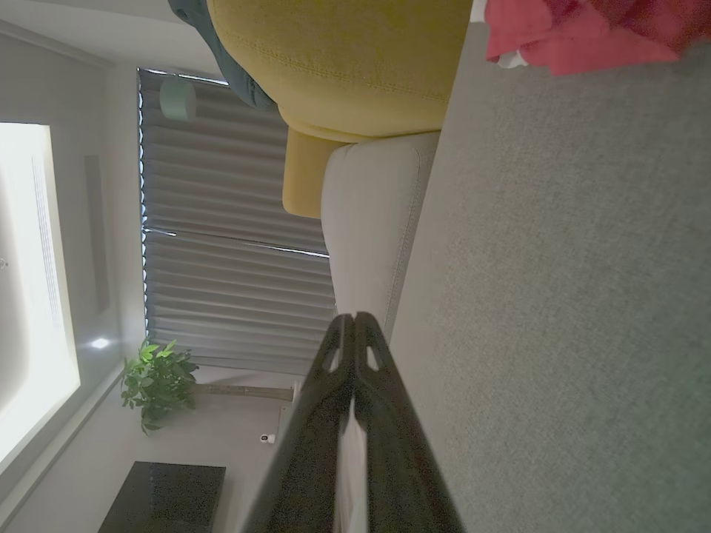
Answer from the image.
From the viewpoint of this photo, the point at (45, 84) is 8.5 feet away.
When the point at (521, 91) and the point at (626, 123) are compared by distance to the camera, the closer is the point at (626, 123).
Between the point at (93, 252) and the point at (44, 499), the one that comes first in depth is the point at (44, 499).
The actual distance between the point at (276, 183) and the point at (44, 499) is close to 10.5 feet.
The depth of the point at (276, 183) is 12.2 feet.
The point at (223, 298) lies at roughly 13.1 feet from the camera.
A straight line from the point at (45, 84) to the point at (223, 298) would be 7.5 feet long.
